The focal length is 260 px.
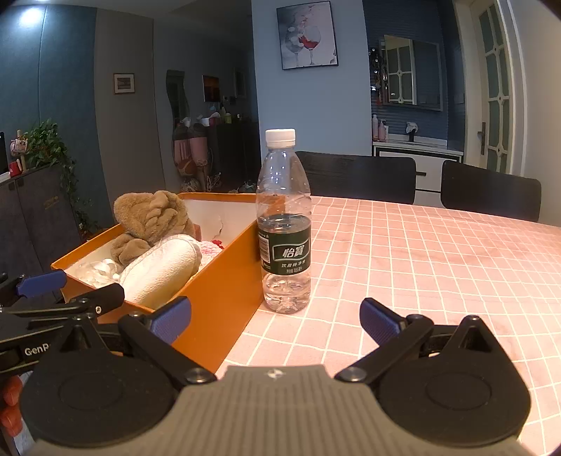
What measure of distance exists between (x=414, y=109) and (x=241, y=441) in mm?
2676

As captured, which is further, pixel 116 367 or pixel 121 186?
pixel 121 186

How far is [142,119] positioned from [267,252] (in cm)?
251.2

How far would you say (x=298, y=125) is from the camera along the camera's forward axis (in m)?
1.920

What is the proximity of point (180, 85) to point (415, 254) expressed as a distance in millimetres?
3064

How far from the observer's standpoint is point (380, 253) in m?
0.466

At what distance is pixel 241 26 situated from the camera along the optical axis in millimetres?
2759

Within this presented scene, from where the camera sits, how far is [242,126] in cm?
333.5

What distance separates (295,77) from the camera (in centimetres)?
175.3

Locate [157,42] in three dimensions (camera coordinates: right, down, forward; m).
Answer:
(-1.268, -2.076, 1.984)

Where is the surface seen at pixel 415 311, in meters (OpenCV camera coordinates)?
(0.190, 0.101, 0.315)

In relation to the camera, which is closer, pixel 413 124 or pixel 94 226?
pixel 94 226

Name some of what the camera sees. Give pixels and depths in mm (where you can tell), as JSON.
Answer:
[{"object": "brown plush toy", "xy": [151, 218], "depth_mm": 299}, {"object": "orange box", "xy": [224, 290], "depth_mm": 256}, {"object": "water bottle", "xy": [284, 225]}, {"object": "table", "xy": [438, 266], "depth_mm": 408}, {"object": "rolled white cloth", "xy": [161, 266], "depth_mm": 249}]

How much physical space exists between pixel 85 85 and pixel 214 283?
89.38 inches

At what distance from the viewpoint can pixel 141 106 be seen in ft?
6.778

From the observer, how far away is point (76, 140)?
4.820 feet

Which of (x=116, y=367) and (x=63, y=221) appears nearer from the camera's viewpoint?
(x=116, y=367)

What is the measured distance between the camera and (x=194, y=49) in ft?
8.332
